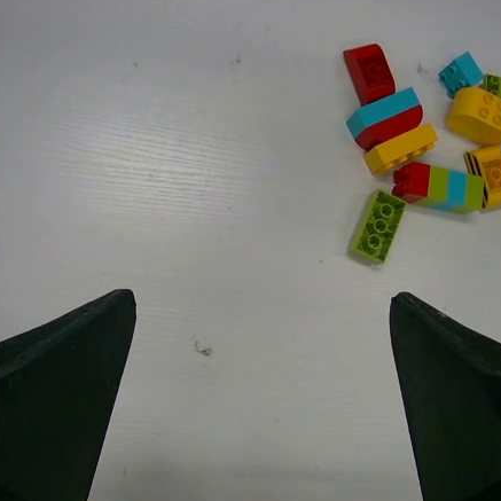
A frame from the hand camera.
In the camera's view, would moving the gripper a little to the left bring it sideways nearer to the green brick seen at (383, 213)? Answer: no
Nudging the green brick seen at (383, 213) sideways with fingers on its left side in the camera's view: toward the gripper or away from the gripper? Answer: away from the gripper
